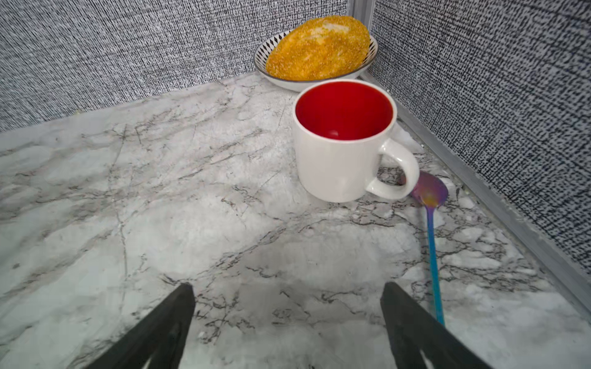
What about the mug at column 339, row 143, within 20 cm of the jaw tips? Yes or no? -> Yes
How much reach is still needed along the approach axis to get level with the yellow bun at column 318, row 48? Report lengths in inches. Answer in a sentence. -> The forward distance from the fingertips along the approach axis to the yellow bun at column 318, row 48 is 11.0 in.
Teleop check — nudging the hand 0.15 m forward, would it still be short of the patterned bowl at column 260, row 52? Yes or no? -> Yes
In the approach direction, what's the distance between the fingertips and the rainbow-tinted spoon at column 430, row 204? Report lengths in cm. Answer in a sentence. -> In the pointing direction, the distance still to close between the jaws and the rainbow-tinted spoon at column 430, row 204 is 9.2 cm.
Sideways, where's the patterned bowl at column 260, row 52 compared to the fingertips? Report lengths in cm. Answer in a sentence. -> Measured sideways from the fingers, the position of the patterned bowl at column 260, row 52 is 5.4 cm left.
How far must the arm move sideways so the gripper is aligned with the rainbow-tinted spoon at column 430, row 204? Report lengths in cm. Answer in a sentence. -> The lateral offset of the rainbow-tinted spoon at column 430, row 204 from the gripper fingertips is 12.5 cm right.
